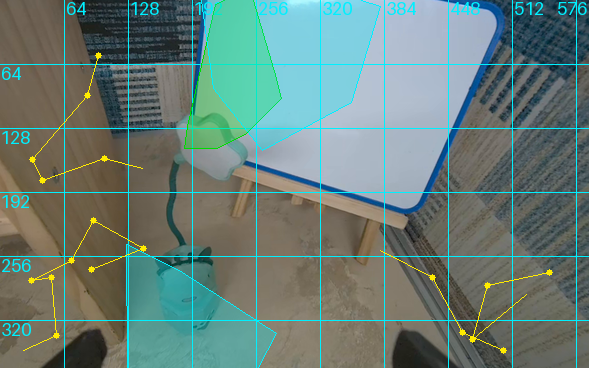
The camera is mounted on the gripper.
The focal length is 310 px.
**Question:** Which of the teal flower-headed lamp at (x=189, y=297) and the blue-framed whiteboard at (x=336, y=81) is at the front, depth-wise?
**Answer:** Of the teal flower-headed lamp at (x=189, y=297) and the blue-framed whiteboard at (x=336, y=81), the camera is closer to the teal flower-headed lamp.

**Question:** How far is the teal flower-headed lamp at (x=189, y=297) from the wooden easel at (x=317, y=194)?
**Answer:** The distance separating the teal flower-headed lamp at (x=189, y=297) and the wooden easel at (x=317, y=194) is roughly 19.1 cm.

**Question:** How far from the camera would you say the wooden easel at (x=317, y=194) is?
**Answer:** From the lens, the wooden easel at (x=317, y=194) is about 39.1 cm away.

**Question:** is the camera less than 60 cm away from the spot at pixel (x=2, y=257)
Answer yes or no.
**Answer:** yes

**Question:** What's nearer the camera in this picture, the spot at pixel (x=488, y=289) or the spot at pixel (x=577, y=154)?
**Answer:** Of the spot at pixel (x=488, y=289) and the spot at pixel (x=577, y=154), nearest the camera position is the spot at pixel (x=577, y=154).

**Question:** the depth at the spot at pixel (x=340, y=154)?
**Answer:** The range from the camera to the spot at pixel (x=340, y=154) is 37.5 cm.

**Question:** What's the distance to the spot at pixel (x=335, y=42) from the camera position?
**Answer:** The estimated depth of the spot at pixel (x=335, y=42) from the camera is 33.0 cm.

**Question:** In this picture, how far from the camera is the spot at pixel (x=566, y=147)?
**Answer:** The spot at pixel (x=566, y=147) sits 32.5 cm from the camera.

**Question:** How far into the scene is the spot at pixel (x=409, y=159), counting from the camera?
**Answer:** Seen from the camera, the spot at pixel (x=409, y=159) lies at a depth of 36.8 cm.

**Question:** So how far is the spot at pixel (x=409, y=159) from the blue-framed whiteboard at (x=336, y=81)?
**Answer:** The vector from the spot at pixel (x=409, y=159) to the blue-framed whiteboard at (x=336, y=81) has a length of 11.7 cm.

